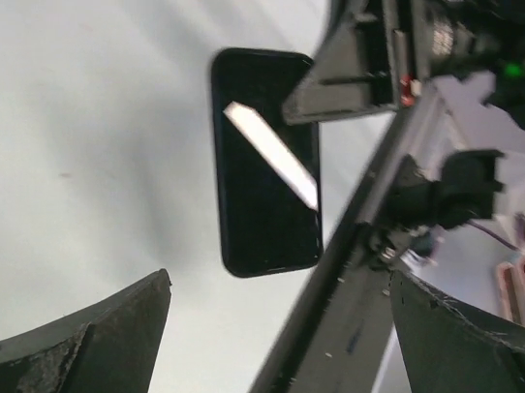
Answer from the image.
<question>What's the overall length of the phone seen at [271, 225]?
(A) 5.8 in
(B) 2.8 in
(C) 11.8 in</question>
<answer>(A)</answer>
